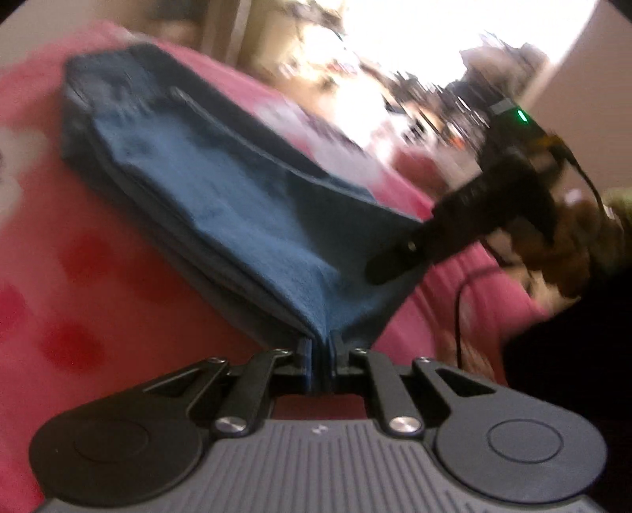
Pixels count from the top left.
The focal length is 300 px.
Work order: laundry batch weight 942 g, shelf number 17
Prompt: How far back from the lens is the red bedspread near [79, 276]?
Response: 16.8 cm

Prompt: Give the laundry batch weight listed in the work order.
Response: 942 g

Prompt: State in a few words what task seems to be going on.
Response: folding a pair of jeans

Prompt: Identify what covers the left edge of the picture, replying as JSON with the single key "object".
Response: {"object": "bedspread"}

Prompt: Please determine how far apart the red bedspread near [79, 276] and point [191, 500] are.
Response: 20.6 cm

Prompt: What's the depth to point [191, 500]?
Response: 3.7 cm

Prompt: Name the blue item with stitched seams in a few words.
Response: a pair of jeans

